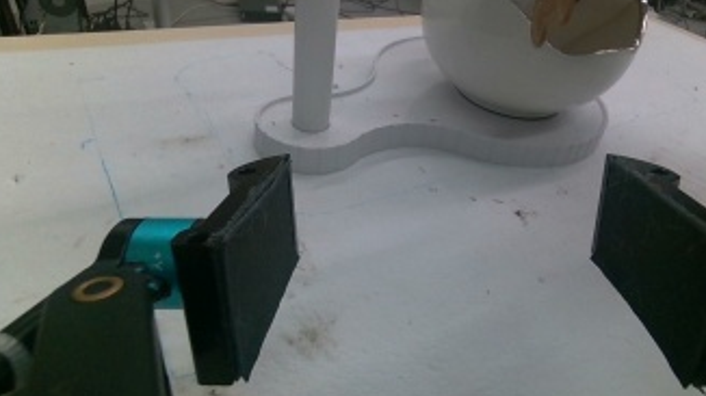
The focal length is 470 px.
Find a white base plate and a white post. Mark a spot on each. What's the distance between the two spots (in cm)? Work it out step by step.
White base plate: at (410, 111), depth ≈ 28.5 cm
White post: at (315, 111), depth ≈ 24.5 cm
Offset in the image plane ≈ 5.0 cm
Depth offset = 28.5 - 24.5 = 4.0 cm
Straight-line distance = √(offset in the image plane² + depth offset²) = √(5.0² + 4.0²) = 6.4 cm
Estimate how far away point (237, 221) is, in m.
0.08
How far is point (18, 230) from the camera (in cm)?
18.2
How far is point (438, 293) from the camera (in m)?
0.19
